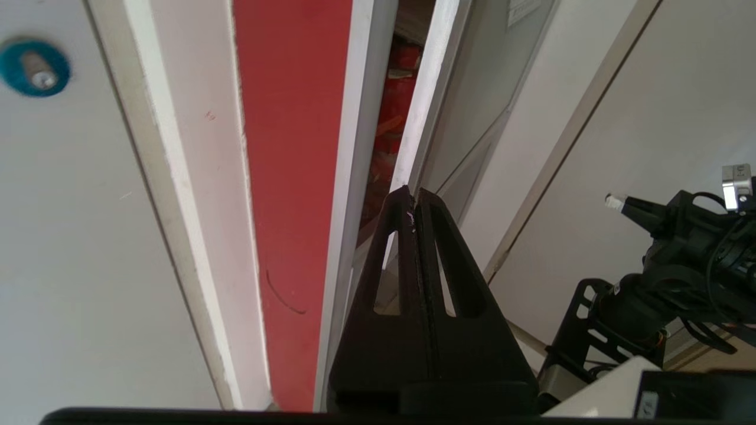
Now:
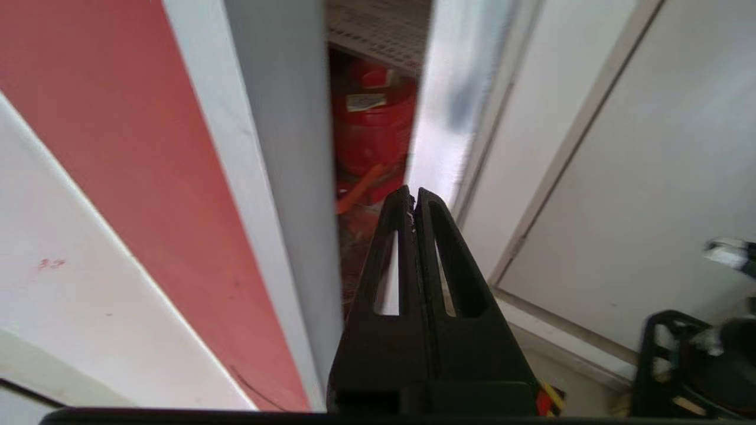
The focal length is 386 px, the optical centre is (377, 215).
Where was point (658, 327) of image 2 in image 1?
[587, 287]
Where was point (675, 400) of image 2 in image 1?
[590, 331]
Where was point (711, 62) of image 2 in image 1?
[656, 114]
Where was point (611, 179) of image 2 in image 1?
[582, 203]
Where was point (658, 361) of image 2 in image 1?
[581, 306]
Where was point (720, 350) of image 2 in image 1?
[618, 290]
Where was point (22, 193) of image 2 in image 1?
[212, 69]
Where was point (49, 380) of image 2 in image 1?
[167, 207]
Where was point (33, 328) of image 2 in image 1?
[184, 155]
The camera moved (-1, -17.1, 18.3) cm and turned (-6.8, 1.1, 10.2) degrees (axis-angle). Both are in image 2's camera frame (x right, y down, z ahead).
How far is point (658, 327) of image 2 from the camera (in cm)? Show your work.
Match in image 1: (587, 287)
Lens distortion: small
Without the rotation = (587, 287) rotated by (6.8, -1.1, -10.2) degrees = (581, 203)
Parallax in y = 203 - 327 = -124 px
Pixels from centre = 203 - 215 = -12 px
Depth = (focal length · move down - pixels from centre · move ahead) / parallax = (386 · (-17.1) - (-12) · 18.3) / (-124) = (-6600.6 - (-219.6)) / (-124) = -6381 / (-124) = 51.5 cm
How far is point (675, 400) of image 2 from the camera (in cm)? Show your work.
Match in image 1: (590, 331)
Lens distortion: small
Without the rotation = (590, 331) rotated by (6.8, -1.1, -10.2) degrees = (588, 245)
Parallax in y = 245 - 400 = -155 px
Pixels from centre = 245 - 215 = 30 px
Depth = (focal length · move down - pixels from centre · move ahead) / parallax = (386 · (-17.1) - 30 · 18.3) / (-155) = (-6600.6 - 549) / (-155) = -7149.6 / (-155) = 46.1 cm
